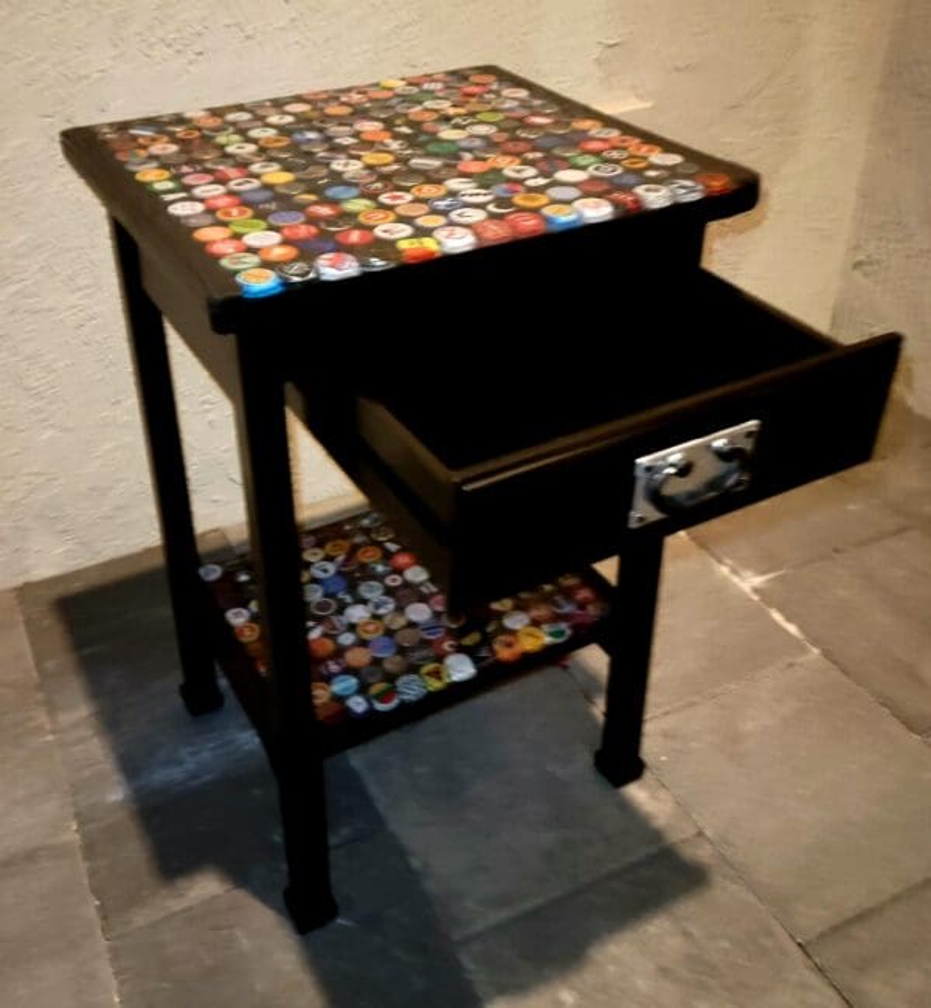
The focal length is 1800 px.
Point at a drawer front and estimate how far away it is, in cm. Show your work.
Position in the image: (601, 472)
Edges: (405, 528), (885, 397)
Apparent span = sqrt((885 - 405)^2 + (528 - 397)^2) = 498 px
Actual span: about 37.5 cm
Distance = focal length * actual span / apparent span = 1800 * 37.5 / 498 = 135.5 cm
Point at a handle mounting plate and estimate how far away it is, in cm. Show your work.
Position in the image: (691, 473)
Edges: (627, 515), (759, 430)
Apparent span = sqrt((759 - 627)^2 + (515 - 430)^2) = 157 px
Actual span: about 12.1 cm
Distance = focal length * actual span / apparent span = 1800 * 12.1 / 157 = 138.7 cm
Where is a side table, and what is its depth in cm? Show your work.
Position in the image: (447, 396)
Edges: (323, 923), (497, 67)
Apparent span = sqrt((497 - 323)^2 + (923 - 67)^2) = 874 px
Actual span: about 74.2 cm
Distance = focal length * actual span / apparent span = 1800 * 74.2 / 874 = 152.8 cm
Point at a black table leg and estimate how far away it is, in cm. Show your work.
Position in the image: (283, 636)
Edges: (255, 338), (311, 929)
Apparent span = sqrt((311 - 255)^2 + (929 - 338)^2) = 594 px
Actual span: about 49.7 cm
Distance = focal length * actual span / apparent span = 1800 * 49.7 / 594 = 150.6 cm
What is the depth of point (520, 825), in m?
1.835
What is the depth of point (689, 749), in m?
1.935
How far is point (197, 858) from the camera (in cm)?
179.4
